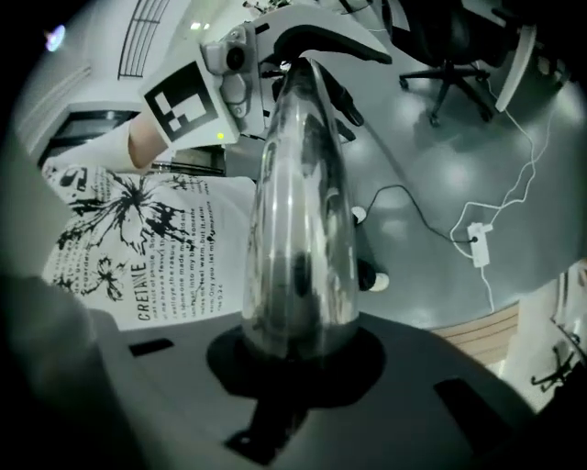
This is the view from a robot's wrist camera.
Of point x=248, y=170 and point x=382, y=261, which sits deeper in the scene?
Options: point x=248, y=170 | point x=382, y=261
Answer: point x=248, y=170
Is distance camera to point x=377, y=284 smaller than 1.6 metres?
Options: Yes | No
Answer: Yes
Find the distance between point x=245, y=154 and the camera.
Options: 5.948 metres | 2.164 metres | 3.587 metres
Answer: 2.164 metres
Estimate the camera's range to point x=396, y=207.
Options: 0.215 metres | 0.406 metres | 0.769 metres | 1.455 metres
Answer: 0.769 metres
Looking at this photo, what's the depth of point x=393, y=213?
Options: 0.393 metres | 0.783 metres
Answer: 0.783 metres
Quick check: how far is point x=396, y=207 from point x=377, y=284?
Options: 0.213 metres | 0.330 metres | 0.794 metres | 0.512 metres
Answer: 0.512 metres
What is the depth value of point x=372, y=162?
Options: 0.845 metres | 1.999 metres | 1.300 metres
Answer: 0.845 metres
